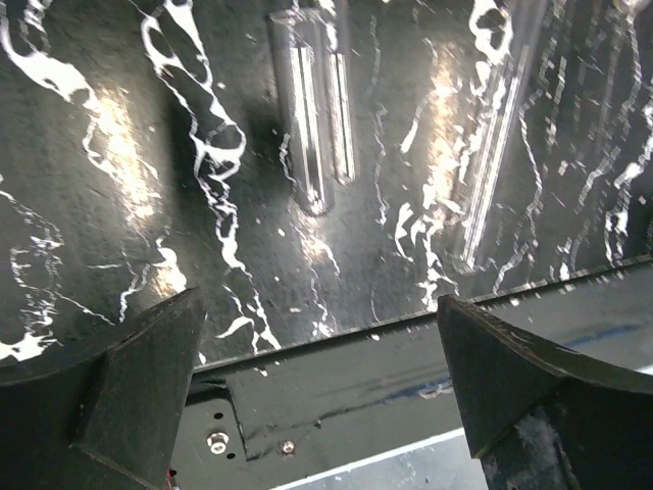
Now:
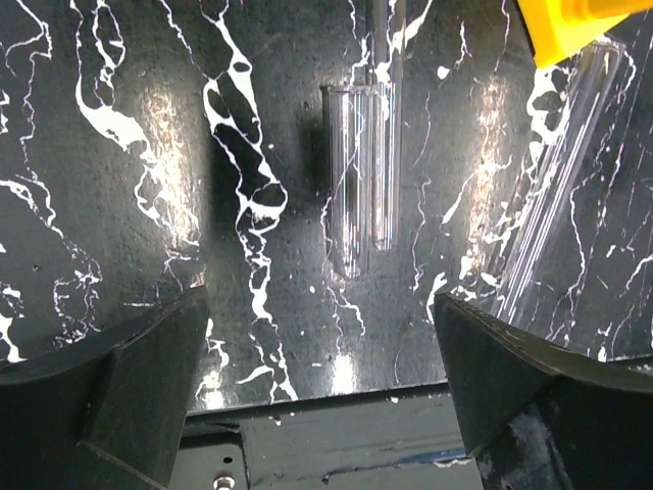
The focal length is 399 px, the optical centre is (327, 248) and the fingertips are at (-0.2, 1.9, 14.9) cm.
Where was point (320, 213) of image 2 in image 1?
[278, 152]
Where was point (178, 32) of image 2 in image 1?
out of view
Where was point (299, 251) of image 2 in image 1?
[263, 194]
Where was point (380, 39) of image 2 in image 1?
out of view
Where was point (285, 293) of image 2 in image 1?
[254, 239]
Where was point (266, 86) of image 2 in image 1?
[208, 20]
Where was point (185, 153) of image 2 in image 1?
[132, 99]
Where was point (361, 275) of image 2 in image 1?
[328, 213]
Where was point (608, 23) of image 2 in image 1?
out of view
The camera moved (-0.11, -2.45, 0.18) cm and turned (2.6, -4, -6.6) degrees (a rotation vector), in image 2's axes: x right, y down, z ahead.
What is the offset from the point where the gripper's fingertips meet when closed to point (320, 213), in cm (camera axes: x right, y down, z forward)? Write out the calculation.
Match in image 1: (278, 152)
Lens distortion: small
Without the rotation = (278, 152) rotated by (-2.6, 4, 6.6) degrees = (316, 168)
Shift in y = 168 − 213 = -45 px
Pixels from centre = 168 − 248 = -80 px
Depth = (focal length × move down − pixels from centre × move ahead) / shift = (399 × (-2.45) − (-80) × 0.18) / (-45) = (-977.55 − (-14.4)) / (-45) = -963.15 / (-45) = 21.4 cm
Right of the camera = (x − centre x) × depth / focal length = (320 − 327) × 21.4 / 399 = -0.4 cm
Down from the camera = (y − centre y) × depth / focal length = (213 − 248) × 21.4 / 399 = -1.9 cm
From the fingertips = (right, down, depth) − fingertips = (-0.4, -1.9, 21.4) − (-0.2, 1.9, 14.9) = (-0.2, -3.8, 6.5) cm
Between the fingers? no
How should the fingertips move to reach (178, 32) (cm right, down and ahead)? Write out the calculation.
Match in image 1: out of view, so can't triangulate
Estimated depth ≈ 17.2 cm
Right of the camera ≈ -6.5 cm
Down from the camera ≈ -9.5 cm
From the fingertips = (right, down, depth) − fingertips = (-6.5, -9.5, 17.2) − (-0.2, 1.9, 14.9) = (-6.3, -11.4, 2.3) cm
Between the fingers? no
